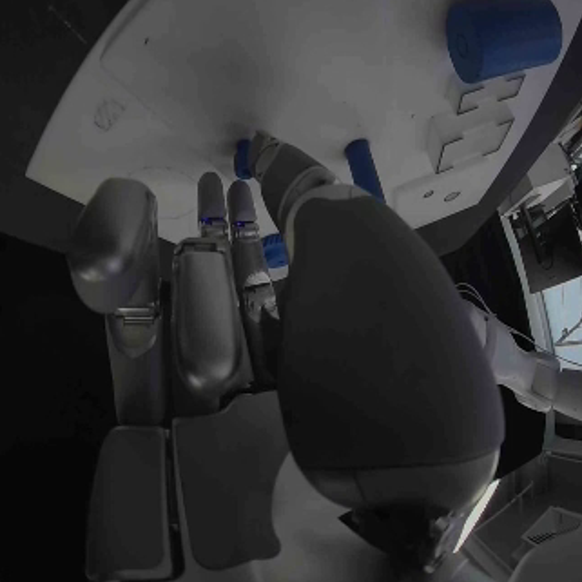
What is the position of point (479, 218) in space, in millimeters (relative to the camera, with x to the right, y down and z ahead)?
(397, -109, 411)

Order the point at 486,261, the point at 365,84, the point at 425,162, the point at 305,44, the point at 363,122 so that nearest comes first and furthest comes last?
the point at 305,44
the point at 365,84
the point at 363,122
the point at 425,162
the point at 486,261

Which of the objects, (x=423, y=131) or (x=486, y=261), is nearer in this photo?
(x=423, y=131)

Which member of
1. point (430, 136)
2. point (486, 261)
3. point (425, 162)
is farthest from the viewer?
point (486, 261)

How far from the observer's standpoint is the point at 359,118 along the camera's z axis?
11.7 cm

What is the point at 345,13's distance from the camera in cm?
6.6

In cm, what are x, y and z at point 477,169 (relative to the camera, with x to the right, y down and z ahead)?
(21.0, -10.1, 20.9)

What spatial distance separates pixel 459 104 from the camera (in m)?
0.112

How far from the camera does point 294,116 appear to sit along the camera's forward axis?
0.109 m

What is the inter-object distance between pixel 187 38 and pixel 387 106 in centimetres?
10.5

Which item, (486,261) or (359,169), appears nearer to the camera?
(359,169)

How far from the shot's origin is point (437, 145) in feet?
0.479

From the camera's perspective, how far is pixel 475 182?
241 mm

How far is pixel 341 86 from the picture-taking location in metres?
0.096

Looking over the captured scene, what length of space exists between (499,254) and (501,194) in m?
1.268

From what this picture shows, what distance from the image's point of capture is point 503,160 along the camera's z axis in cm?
20.8

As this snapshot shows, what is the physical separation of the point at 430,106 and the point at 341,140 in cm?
7.0

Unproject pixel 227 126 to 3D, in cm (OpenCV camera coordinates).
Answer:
(-3.1, -6.3, 10.5)

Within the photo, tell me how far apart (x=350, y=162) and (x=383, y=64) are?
5.3cm

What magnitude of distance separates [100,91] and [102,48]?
2.0 centimetres

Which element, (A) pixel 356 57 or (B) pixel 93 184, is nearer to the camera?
(A) pixel 356 57

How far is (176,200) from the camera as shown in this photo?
6.65 inches

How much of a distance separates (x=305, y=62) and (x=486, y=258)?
62.12 inches
